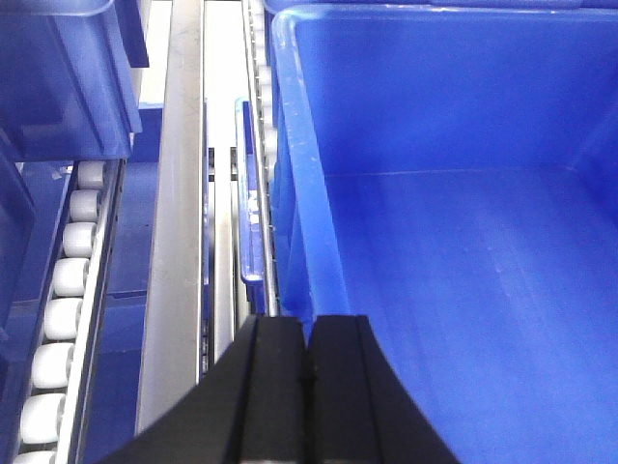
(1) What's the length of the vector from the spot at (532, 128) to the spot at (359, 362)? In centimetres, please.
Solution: 41.5 centimetres
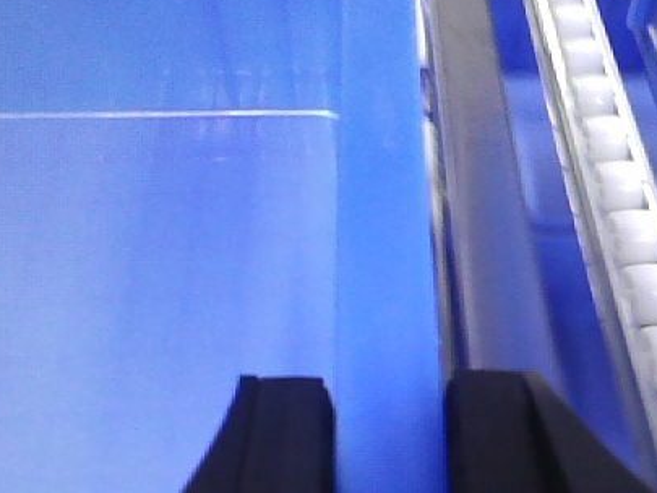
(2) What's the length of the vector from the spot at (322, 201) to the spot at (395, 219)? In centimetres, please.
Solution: 15.5 centimetres
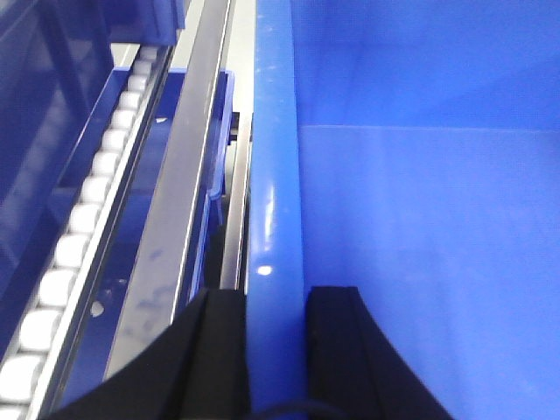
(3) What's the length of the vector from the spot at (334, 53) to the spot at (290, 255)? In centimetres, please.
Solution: 19.8 centimetres
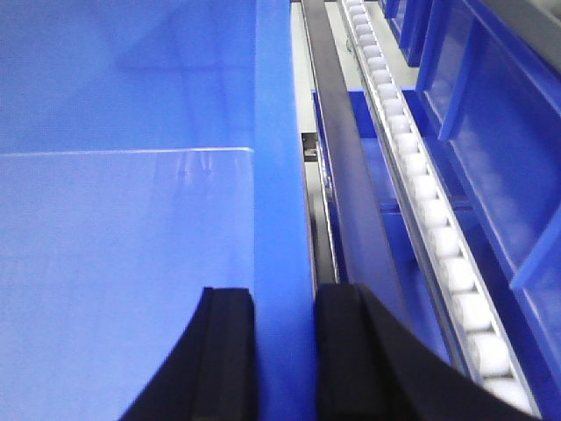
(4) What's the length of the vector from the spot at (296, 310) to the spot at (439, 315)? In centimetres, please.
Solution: 29.4 centimetres
